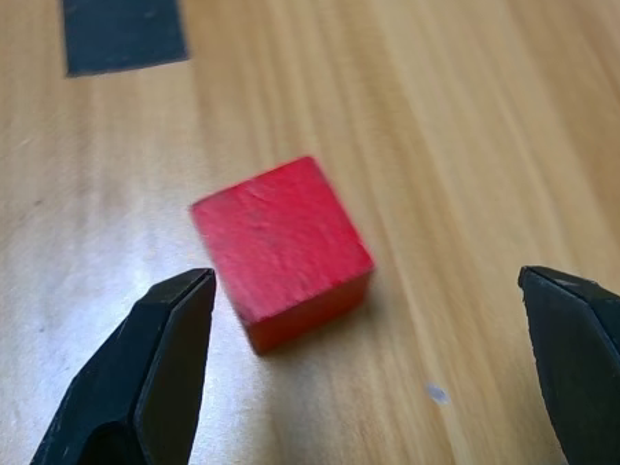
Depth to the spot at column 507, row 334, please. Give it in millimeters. 175 mm
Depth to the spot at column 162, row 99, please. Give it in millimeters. 209 mm
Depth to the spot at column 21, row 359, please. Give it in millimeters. 166 mm
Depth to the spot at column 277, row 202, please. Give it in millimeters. 149 mm
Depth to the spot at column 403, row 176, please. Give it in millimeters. 199 mm
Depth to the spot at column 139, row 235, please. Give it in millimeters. 186 mm
